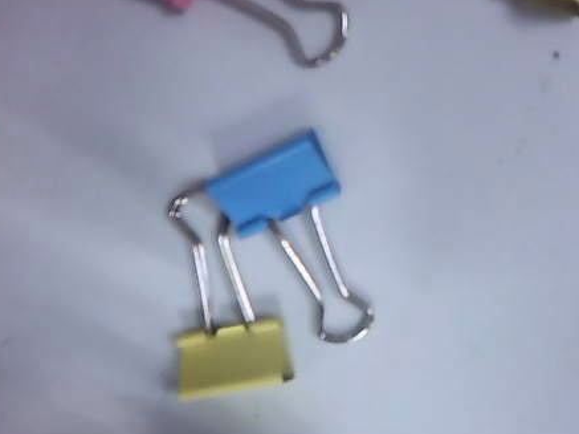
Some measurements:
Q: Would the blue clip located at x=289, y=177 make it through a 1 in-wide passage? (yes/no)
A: yes
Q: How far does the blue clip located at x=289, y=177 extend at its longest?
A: Probably 1.0 in.
